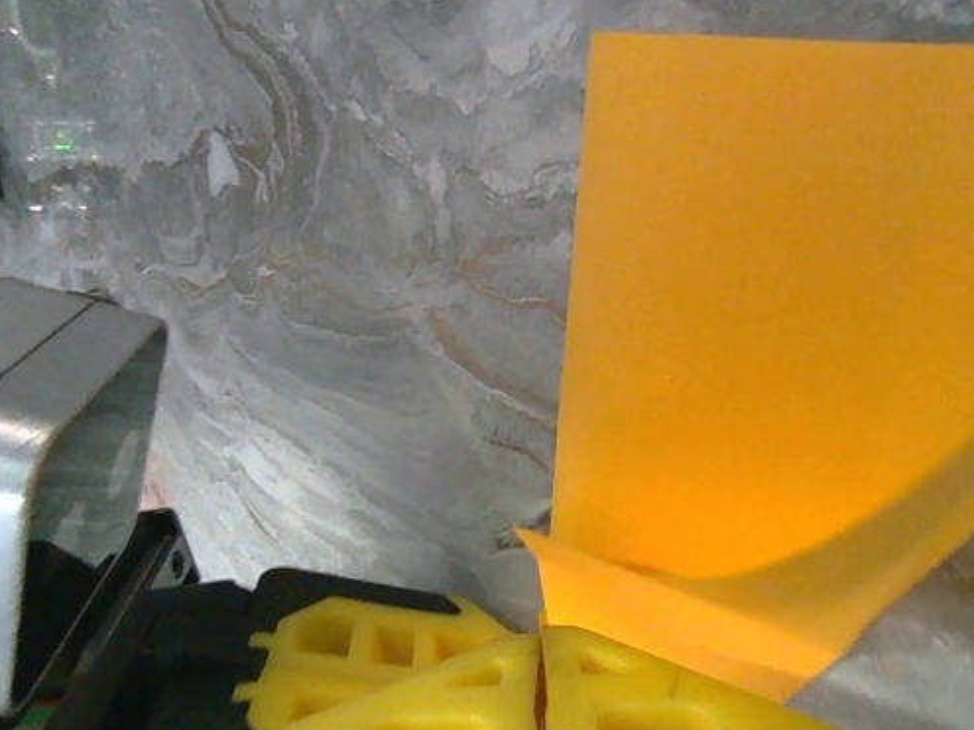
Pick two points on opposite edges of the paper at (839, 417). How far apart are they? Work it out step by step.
Real size: about 8.1 cm
Edge pixels: (832, 661), (851, 44)
Apparent size = sqrt((851 - 832)^2 + (661 - 44)^2) = 617 px
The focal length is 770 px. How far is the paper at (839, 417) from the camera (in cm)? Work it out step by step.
Distance from the camera = focal length * real size / apparent size = 770 * 8.1 / 617 = 10.1 cm
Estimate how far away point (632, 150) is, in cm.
11.5
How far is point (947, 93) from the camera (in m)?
0.083
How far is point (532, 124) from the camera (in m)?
0.130
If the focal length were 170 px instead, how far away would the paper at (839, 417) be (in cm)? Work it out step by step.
Distance from the camera = focal length * real size / apparent size = 170 * 8.1 / 617 = 2.2 cm
